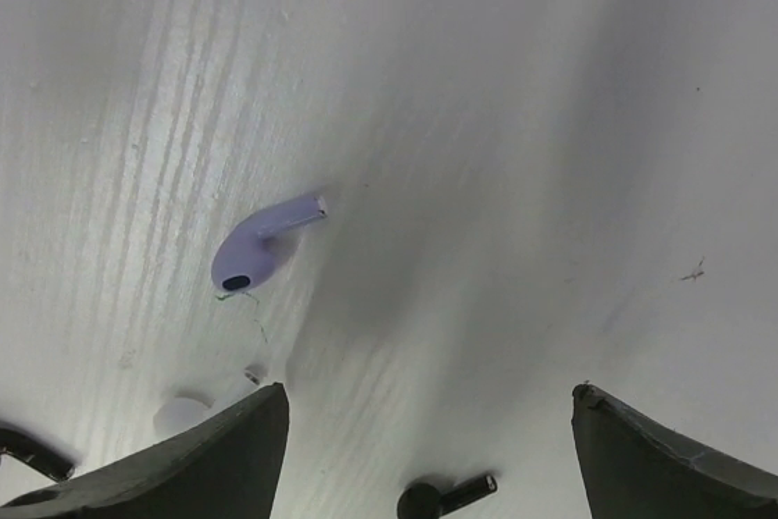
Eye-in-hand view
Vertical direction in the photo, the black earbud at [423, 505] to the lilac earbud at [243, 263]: up.
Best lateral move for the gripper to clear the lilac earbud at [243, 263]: right.
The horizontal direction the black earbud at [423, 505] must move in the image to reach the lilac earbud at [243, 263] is left.
